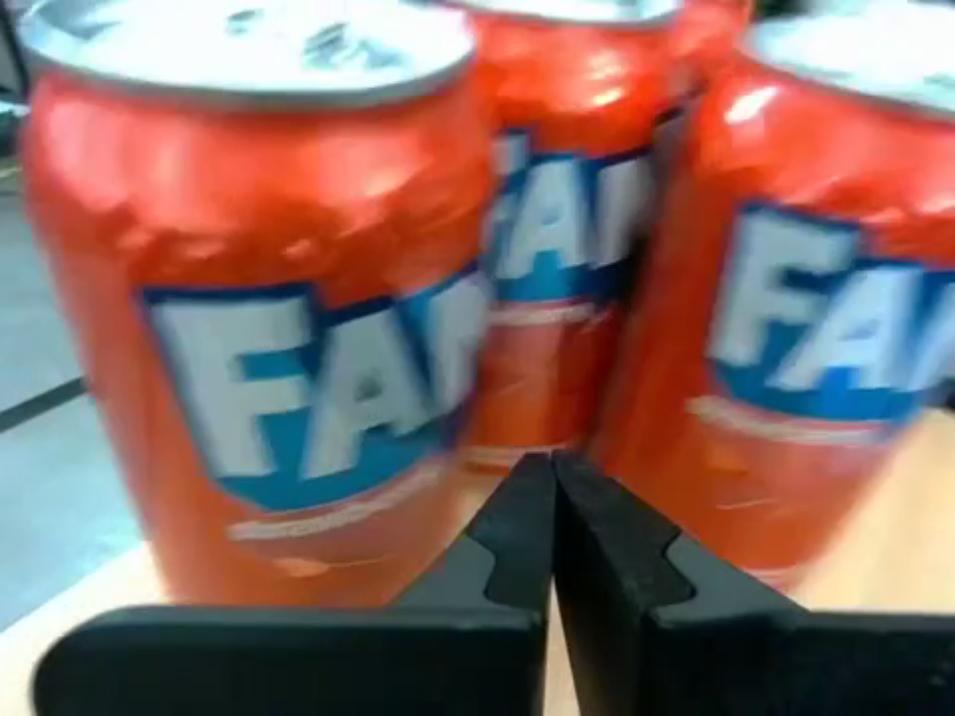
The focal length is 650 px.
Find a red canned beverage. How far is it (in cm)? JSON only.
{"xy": [259, 142], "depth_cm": 6.4}
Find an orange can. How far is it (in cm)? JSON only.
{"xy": [572, 68], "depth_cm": 11.6}
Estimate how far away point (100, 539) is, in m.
1.22
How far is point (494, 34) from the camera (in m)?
0.12
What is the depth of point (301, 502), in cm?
9.1
